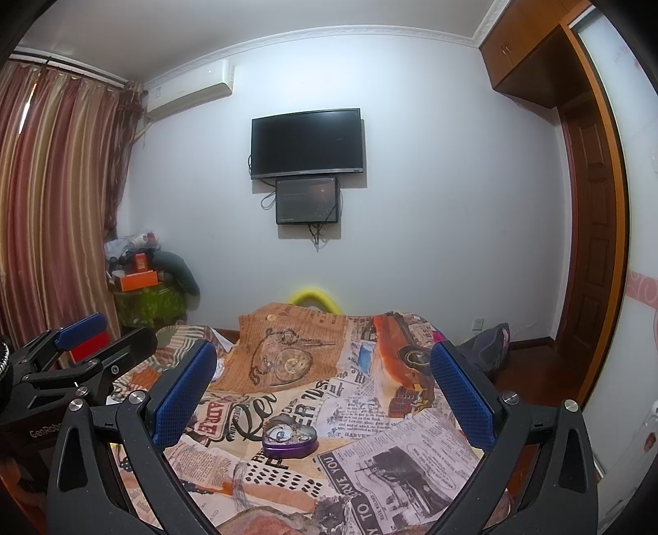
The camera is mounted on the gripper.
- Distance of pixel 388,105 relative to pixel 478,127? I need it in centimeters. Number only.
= 66
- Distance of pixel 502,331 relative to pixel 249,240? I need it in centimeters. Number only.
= 184
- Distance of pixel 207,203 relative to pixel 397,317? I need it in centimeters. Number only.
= 150
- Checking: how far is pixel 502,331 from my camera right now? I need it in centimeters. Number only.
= 134
